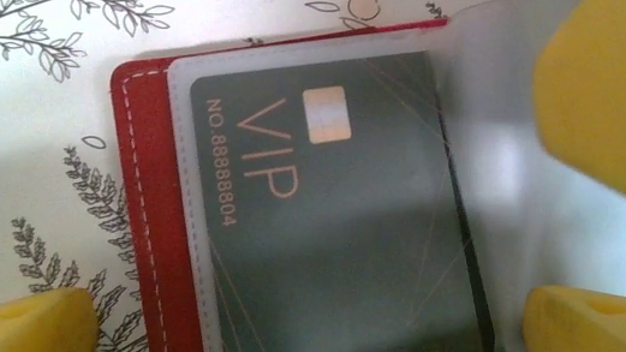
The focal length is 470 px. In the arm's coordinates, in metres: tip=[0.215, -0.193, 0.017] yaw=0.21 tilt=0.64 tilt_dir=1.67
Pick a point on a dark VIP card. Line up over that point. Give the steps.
Dark VIP card: at (349, 321)
Going straight down, the gripper lands at: (325, 306)
Gap right in the image: about 0.004 m
Gap up in the image: about -0.002 m
Image right, in the arm's axes = (cos(yaw), sin(yaw)) = (cos(0.21), sin(0.21)) = (0.978, 0.208)
Image up, in the arm's axes = (-sin(yaw), cos(yaw)) = (-0.208, 0.978)
Move = gap right * image right + gap up * image up = 0.004 * (0.978, 0.208) + (-0.002) * (-0.208, 0.978) = (0.004, -0.001) m
Goal = tip + move = (0.215, -0.193) + (0.004, -0.001) = (0.219, -0.194) m
Length of the move = sqrt(0.004^2 + (-0.001)^2) = 0.004 m
Already lined up (within 0.02 m)? 0.004 < 0.02, so yes
